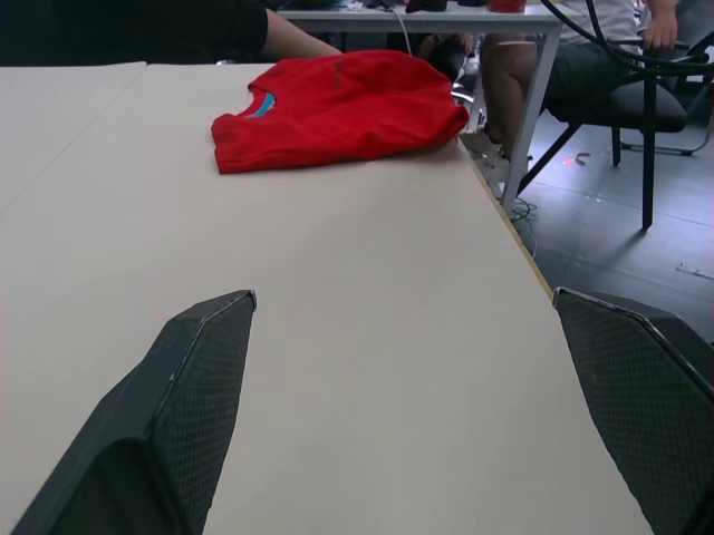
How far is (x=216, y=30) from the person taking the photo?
2.835 feet

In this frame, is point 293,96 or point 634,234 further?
point 634,234

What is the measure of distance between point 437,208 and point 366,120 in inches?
5.82

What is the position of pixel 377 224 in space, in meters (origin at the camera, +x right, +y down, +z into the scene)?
(0.015, -0.031, 0.318)

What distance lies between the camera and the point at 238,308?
91 millimetres

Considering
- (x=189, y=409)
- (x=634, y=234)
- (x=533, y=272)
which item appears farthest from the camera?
(x=634, y=234)

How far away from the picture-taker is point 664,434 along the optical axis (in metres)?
0.067

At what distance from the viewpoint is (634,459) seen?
0.073 meters

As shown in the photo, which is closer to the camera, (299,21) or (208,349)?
(208,349)

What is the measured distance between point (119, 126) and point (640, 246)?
1443 mm

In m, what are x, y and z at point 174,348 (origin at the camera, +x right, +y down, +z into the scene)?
(-0.028, 0.013, 0.068)

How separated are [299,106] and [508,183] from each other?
2.689ft

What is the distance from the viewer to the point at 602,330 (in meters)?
0.084

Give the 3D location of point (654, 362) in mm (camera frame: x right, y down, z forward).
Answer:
(47, 15, 69)

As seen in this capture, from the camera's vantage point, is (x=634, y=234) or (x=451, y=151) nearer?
(x=451, y=151)

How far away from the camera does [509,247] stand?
303mm

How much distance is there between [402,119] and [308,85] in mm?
149

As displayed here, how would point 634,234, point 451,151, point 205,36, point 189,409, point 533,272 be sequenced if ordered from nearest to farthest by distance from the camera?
point 189,409, point 533,272, point 451,151, point 205,36, point 634,234

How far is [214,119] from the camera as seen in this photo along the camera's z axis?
0.423 m

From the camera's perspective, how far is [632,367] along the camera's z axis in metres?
0.074

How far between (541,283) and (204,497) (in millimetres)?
248

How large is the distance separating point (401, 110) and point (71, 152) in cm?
31.4

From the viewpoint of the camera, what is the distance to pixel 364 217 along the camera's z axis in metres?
0.324
